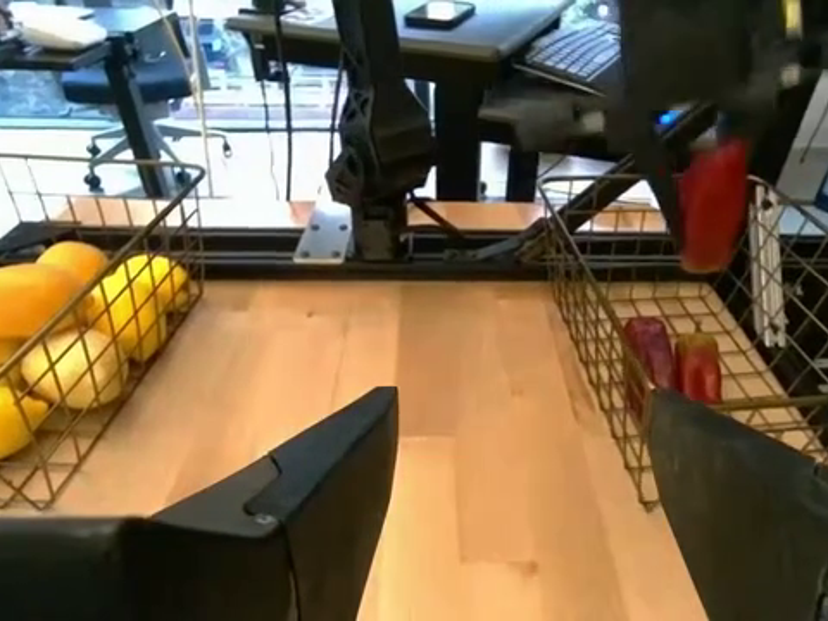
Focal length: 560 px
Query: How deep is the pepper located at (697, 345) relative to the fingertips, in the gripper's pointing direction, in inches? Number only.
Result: 12.6
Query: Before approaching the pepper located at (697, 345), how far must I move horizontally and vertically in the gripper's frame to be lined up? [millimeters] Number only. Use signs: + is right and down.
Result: [+169, +121]
